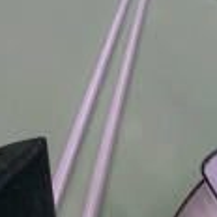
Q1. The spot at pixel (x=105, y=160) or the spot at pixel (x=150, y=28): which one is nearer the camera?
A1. The spot at pixel (x=105, y=160).

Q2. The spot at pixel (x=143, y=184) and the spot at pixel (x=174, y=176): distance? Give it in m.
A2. 0.018 meters.

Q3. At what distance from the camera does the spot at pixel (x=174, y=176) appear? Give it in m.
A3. 0.227 meters.

